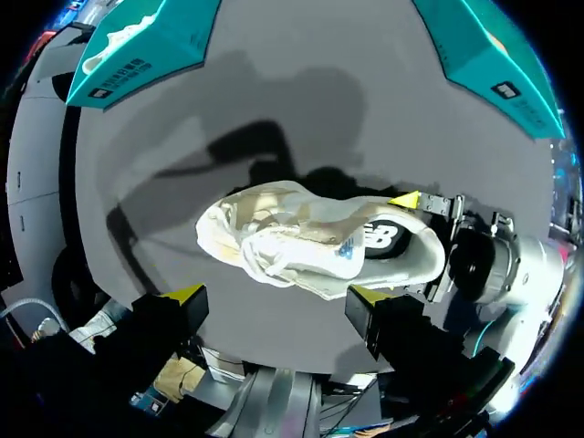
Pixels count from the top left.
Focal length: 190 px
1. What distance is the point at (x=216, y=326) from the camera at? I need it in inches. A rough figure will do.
13in.
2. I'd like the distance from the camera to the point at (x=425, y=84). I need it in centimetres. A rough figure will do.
18cm.
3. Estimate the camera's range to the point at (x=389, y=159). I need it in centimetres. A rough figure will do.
22cm.
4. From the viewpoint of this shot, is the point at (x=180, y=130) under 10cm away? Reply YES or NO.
NO.
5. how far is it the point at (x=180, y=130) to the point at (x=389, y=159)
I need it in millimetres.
320mm.
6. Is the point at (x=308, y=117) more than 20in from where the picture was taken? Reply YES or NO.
NO.
